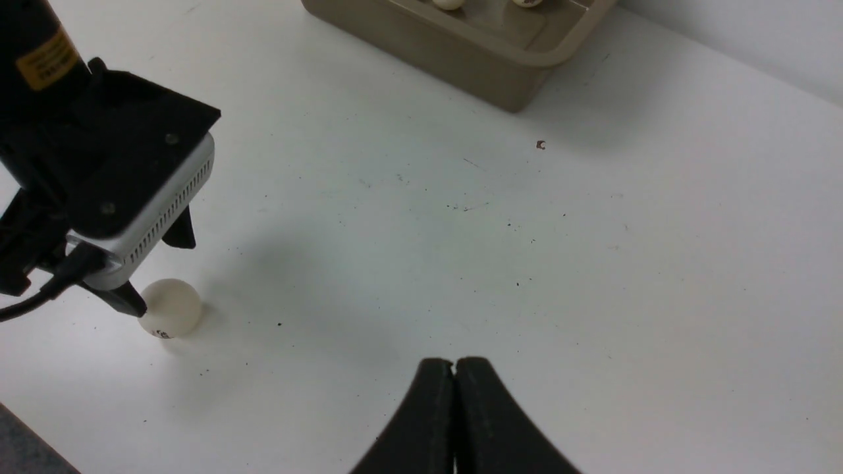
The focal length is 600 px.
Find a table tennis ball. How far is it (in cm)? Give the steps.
Pixel: (171, 297)
Edges: (170, 279), (170, 338)
Size in pixels = 338 - 279 = 59 px
Actual size: about 4.0 cm
Depth = focal length * actual size / size in pixels = 600 * 4.0 / 59 = 40.7 cm
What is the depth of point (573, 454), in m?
0.400
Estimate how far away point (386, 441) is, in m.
0.084
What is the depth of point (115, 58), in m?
0.547
